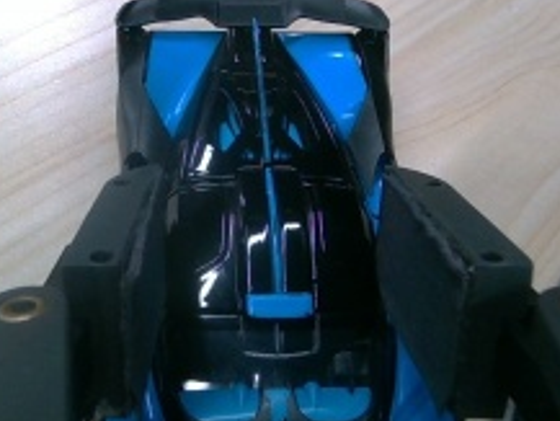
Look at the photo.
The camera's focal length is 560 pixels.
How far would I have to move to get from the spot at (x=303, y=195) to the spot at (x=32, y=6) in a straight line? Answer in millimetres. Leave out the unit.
135
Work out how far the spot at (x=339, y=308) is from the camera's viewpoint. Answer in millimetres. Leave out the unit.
90
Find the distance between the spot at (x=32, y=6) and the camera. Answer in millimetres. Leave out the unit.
176
